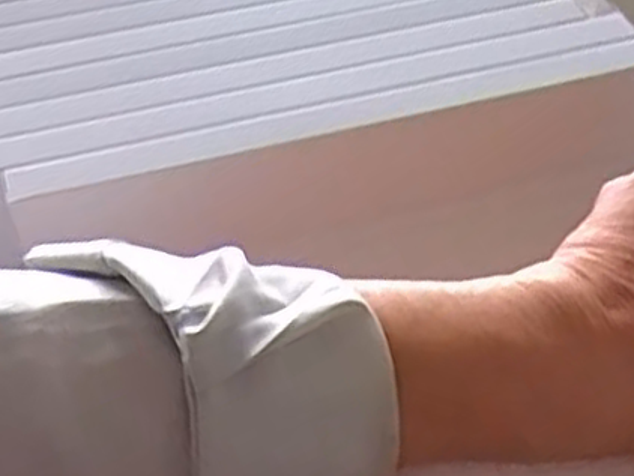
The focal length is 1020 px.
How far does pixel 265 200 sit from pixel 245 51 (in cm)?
6.7

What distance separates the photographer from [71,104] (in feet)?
1.321

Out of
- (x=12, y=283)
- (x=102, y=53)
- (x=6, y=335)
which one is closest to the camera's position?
(x=6, y=335)

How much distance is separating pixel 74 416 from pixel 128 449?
0.056 feet

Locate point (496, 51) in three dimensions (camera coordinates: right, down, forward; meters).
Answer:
(0.075, -0.078, 0.420)

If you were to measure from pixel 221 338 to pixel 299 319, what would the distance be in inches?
0.95

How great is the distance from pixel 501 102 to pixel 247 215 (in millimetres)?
111

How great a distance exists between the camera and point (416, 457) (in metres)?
0.304

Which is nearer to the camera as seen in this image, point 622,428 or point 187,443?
point 187,443

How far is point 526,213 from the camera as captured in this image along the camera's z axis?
0.447 metres

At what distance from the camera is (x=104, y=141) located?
390 millimetres

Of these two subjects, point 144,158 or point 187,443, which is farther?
point 144,158

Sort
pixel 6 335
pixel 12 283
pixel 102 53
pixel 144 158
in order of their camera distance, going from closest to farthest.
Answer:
pixel 6 335, pixel 12 283, pixel 144 158, pixel 102 53

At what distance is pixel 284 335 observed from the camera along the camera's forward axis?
0.279m

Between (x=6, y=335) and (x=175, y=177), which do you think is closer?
(x=6, y=335)

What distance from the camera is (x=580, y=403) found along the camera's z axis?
309 mm

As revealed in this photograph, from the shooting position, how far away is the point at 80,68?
418mm

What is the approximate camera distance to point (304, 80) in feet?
1.351

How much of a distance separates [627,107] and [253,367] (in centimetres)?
23.2

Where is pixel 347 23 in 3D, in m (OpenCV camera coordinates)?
(0.013, -0.093, 0.434)

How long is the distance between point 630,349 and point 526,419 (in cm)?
3.9

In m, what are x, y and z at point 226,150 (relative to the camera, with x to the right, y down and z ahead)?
(-0.034, -0.033, 0.384)

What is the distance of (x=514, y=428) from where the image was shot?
30.7cm
